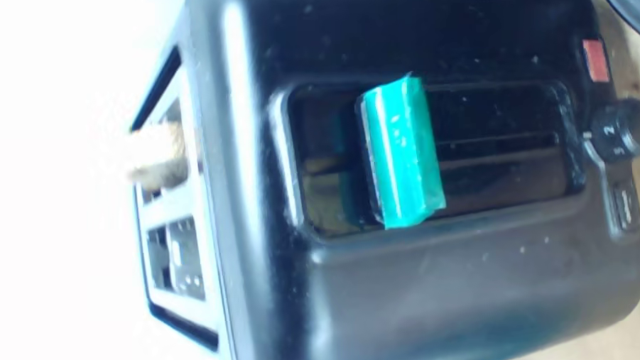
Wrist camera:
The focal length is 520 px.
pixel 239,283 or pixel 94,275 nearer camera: Pixel 239,283
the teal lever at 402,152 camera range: 19.8 cm
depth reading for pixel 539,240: 24.8 cm
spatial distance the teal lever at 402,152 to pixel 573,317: 13.9 cm
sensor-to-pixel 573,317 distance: 26.0 cm
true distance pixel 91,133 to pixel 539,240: 44.0 cm
